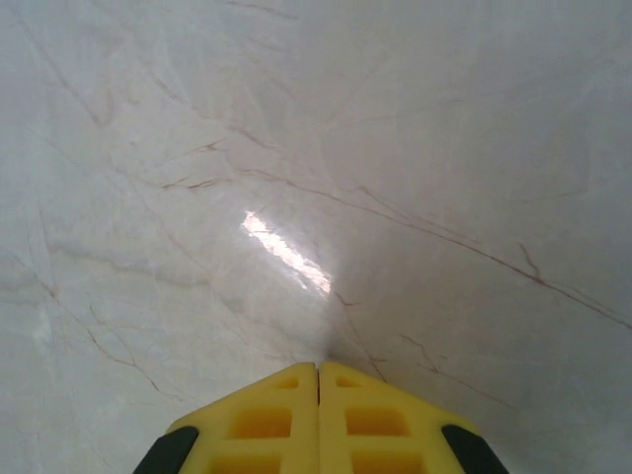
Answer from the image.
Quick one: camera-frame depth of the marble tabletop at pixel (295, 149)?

Approximately 8.5 centimetres.

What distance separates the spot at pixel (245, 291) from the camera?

Approximately 10.0 centimetres.

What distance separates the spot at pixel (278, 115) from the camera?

Approximately 8.4 centimetres.

